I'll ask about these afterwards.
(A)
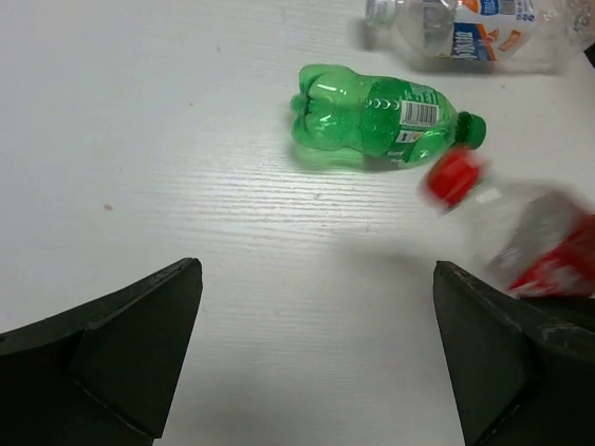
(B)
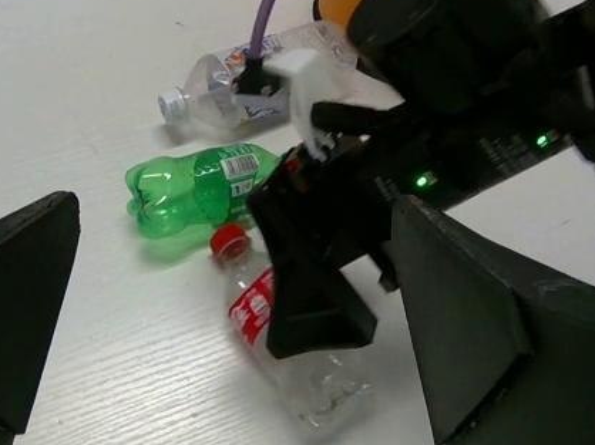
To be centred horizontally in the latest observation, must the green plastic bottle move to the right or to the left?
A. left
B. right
B
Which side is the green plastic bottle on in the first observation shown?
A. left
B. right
B
